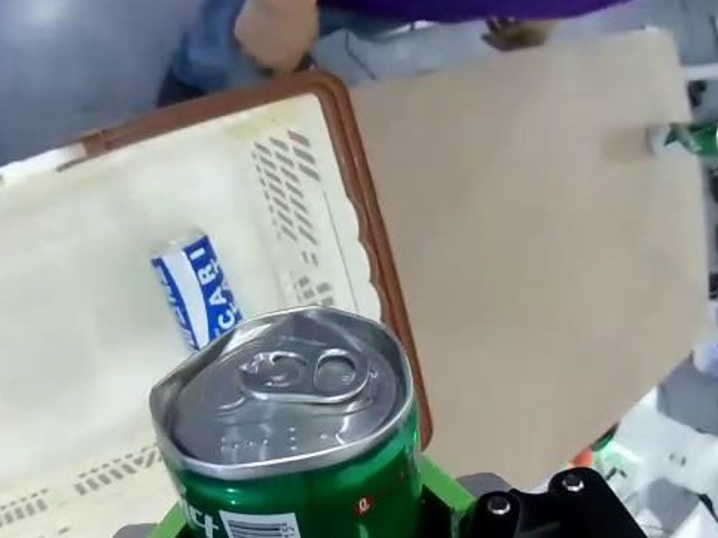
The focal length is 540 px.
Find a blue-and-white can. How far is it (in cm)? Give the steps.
Location: (195, 289)
Edge pixels: (171, 305), (225, 281)
Size in pixels = sqrt((225 - 171)^2 + (305 - 281)^2) = 59 px
Real size ≈ 5.0 cm
Distance from the camera = focal length * real size / size in pixels = 540 * 5.0 / 59 = 45.8 cm
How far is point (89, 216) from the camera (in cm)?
42.3
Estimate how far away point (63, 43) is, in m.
1.056
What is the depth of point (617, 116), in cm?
68.8
